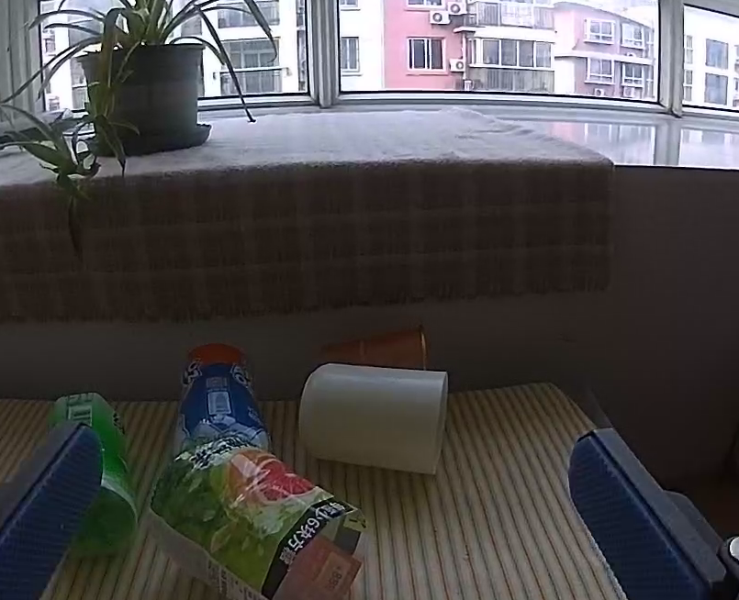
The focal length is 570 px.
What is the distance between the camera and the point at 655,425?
23.95 inches

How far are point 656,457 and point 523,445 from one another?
1.139ft

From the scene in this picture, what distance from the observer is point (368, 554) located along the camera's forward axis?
31.6 centimetres

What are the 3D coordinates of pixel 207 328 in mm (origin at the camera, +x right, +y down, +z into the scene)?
(-143, 26, 488)

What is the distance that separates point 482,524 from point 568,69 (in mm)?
1189

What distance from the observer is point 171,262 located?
0.459 m

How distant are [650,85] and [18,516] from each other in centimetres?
151.9

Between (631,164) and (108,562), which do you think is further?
(631,164)

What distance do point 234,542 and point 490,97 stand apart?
3.835ft

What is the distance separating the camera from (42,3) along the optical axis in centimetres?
99.6

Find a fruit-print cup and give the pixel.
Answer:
(259, 524)

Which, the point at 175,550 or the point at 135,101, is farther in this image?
the point at 135,101

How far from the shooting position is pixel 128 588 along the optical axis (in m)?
0.277

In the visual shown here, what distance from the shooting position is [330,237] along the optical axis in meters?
0.467

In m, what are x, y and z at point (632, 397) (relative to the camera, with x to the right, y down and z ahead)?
(0.298, 0.113, 0.583)

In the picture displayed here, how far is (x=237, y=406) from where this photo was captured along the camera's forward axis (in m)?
0.363

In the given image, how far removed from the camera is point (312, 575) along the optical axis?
245mm

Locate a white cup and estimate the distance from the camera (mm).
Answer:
[374,416], 365 mm

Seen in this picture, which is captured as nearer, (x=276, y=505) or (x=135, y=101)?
(x=276, y=505)
